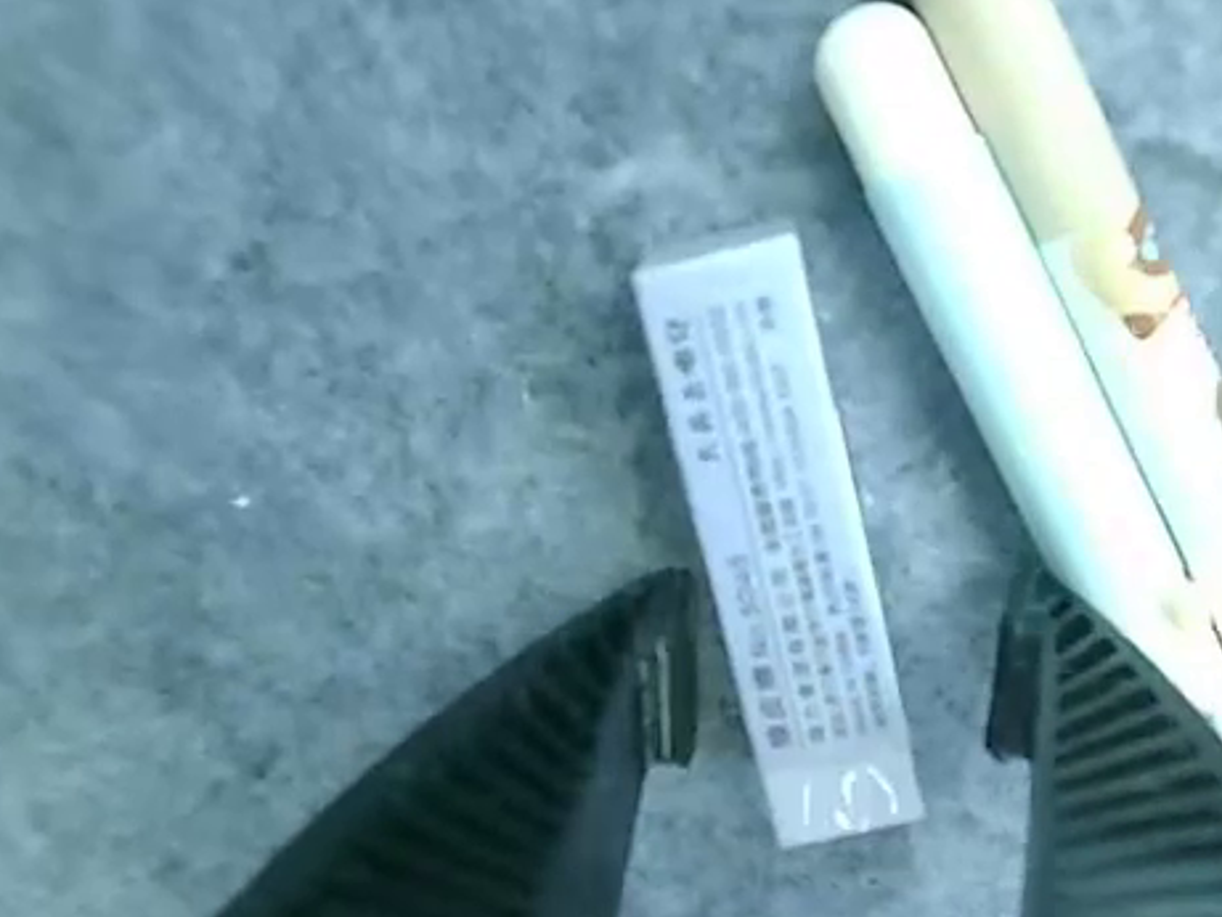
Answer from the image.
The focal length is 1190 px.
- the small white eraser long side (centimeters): 6.6
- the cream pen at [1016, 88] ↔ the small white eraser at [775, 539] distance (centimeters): 5.1
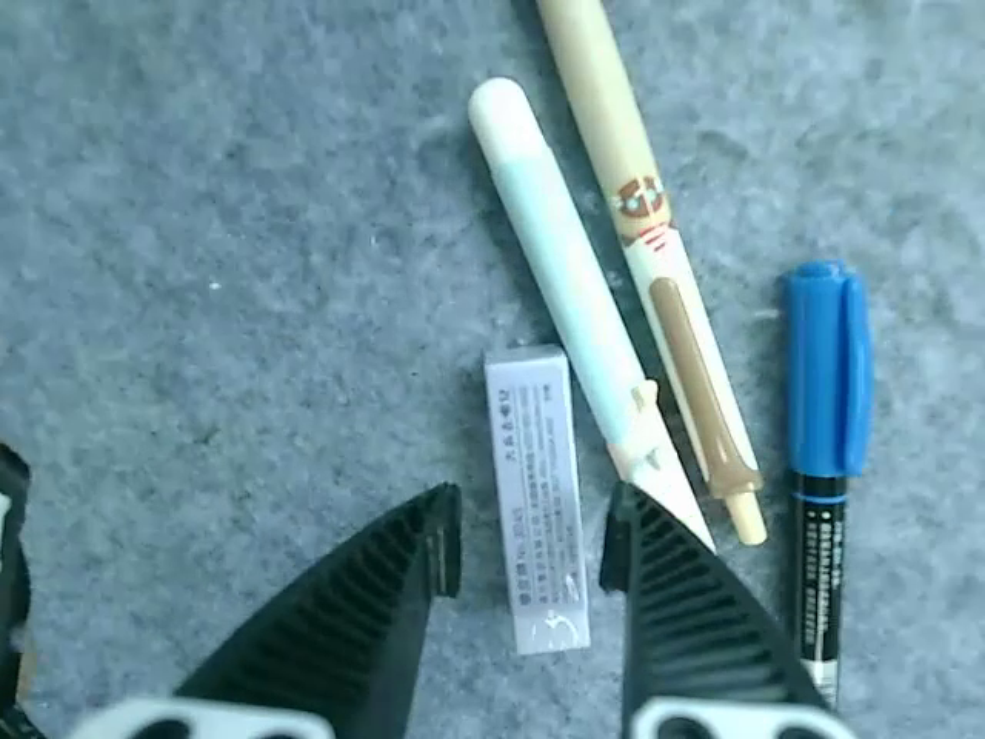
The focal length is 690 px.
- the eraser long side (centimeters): 6.0
